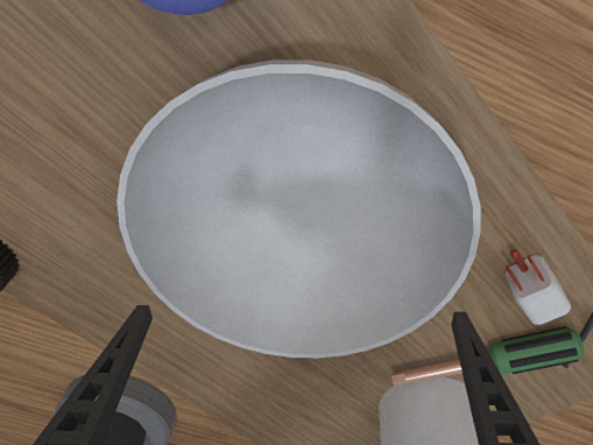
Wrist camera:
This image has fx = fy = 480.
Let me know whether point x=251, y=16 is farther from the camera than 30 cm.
no
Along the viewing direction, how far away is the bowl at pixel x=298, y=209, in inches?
10.7 in
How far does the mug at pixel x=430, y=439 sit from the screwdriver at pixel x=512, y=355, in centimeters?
7.7 cm
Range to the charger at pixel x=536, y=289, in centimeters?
26.3 cm
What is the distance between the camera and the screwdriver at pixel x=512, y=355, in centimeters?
31.0 cm
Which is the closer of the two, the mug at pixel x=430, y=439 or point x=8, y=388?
the mug at pixel x=430, y=439
